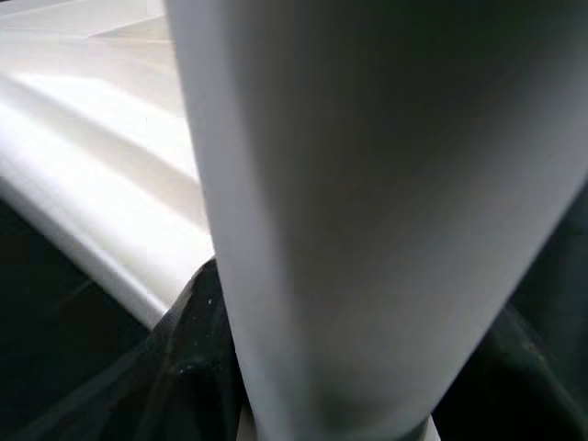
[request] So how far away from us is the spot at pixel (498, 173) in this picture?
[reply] 4.9 centimetres from the camera.
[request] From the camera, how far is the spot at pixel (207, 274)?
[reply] About 7.0 centimetres from the camera.
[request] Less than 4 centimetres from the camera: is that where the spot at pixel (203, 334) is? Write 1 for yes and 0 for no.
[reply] 0
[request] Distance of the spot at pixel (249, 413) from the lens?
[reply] 6.5 centimetres.
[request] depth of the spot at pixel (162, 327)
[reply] 6.2 centimetres or so.
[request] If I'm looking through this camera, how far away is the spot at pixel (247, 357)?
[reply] About 6.2 centimetres.
